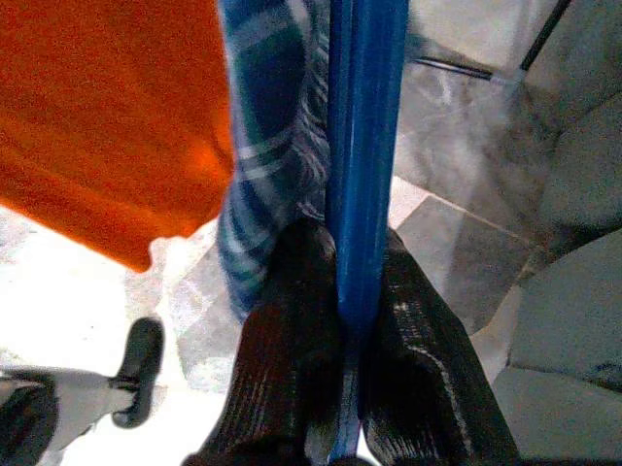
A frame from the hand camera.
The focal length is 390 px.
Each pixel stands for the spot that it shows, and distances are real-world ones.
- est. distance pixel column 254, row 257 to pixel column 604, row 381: 0.496 m.
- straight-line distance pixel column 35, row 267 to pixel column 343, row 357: 0.854 m.
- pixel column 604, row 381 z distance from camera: 0.422 m.
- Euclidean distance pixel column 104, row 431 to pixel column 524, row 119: 0.941 m.
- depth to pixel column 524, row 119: 0.736 m.
